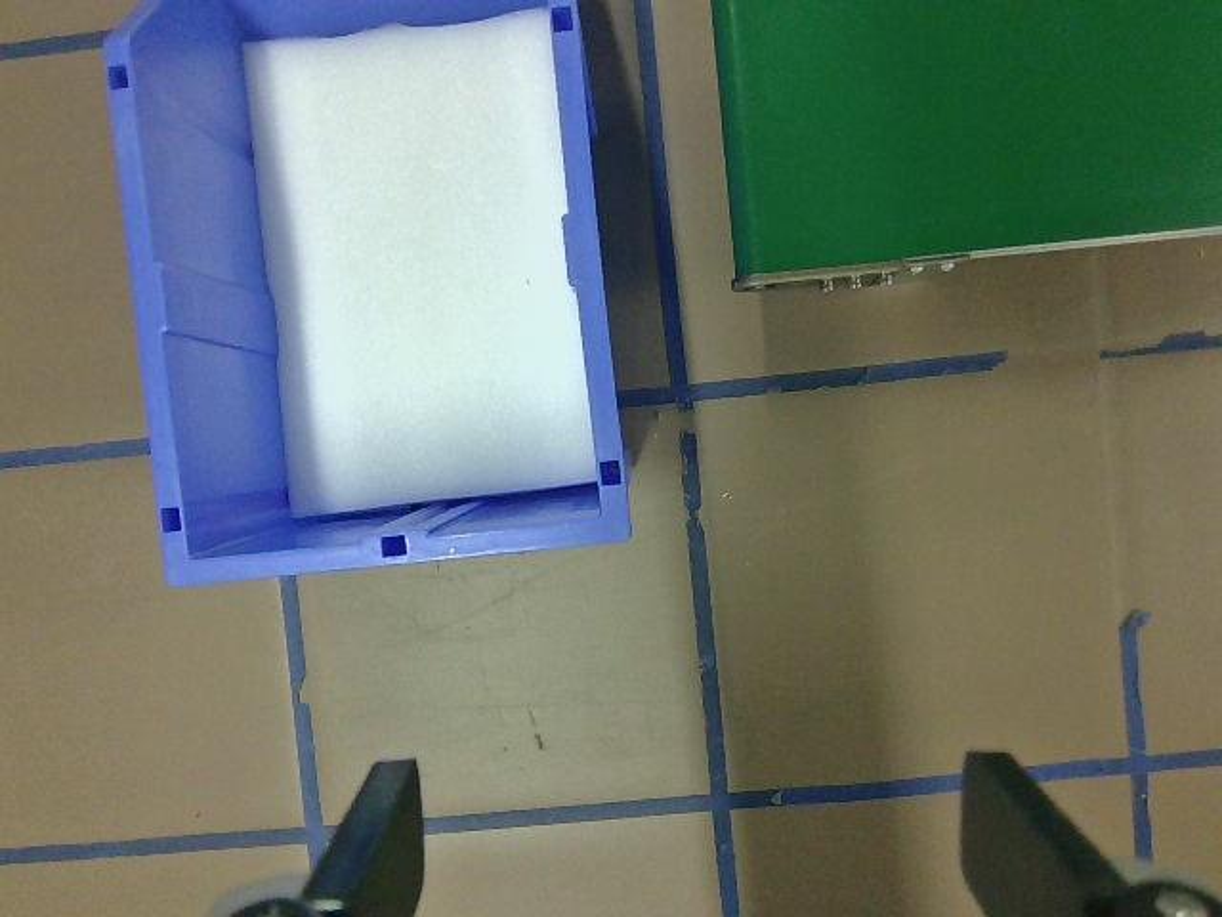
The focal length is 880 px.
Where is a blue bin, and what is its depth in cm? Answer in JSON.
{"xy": [205, 316], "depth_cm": 41.9}
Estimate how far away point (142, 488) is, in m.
0.52
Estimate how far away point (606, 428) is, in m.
0.38
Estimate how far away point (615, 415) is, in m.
0.38
